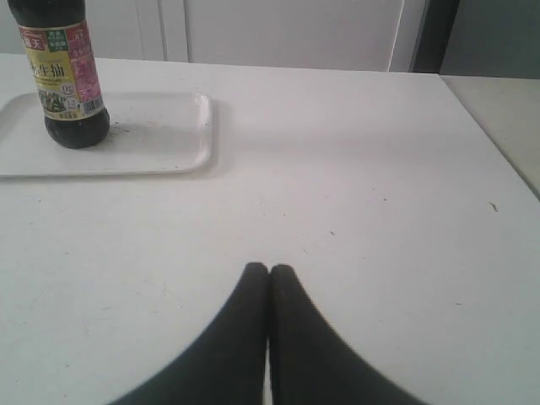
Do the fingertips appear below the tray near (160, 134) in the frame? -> yes
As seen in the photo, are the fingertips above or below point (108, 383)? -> above
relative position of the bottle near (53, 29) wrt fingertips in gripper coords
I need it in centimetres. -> 19.5 cm to the left, 7.1 cm up, 31.5 cm forward
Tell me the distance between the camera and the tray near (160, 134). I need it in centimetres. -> 49.8 cm
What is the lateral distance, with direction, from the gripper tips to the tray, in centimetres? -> 12.4 cm to the left
